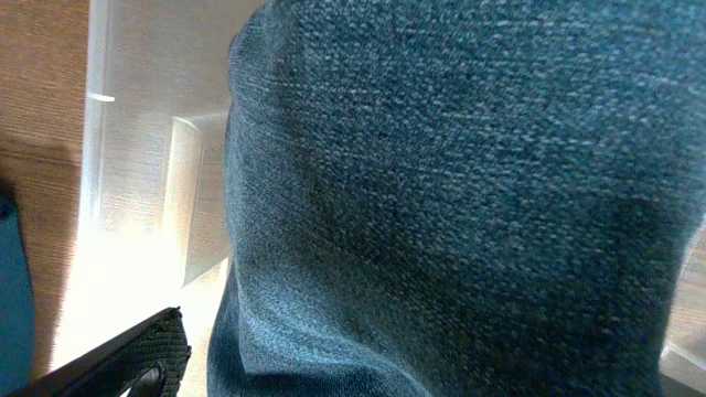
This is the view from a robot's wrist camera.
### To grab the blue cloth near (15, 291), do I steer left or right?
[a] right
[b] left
[b]

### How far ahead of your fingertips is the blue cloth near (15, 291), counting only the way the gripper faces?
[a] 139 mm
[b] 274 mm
[a]

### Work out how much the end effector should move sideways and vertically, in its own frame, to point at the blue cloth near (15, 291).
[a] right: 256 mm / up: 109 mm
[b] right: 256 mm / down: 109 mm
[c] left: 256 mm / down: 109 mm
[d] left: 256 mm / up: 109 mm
[c]

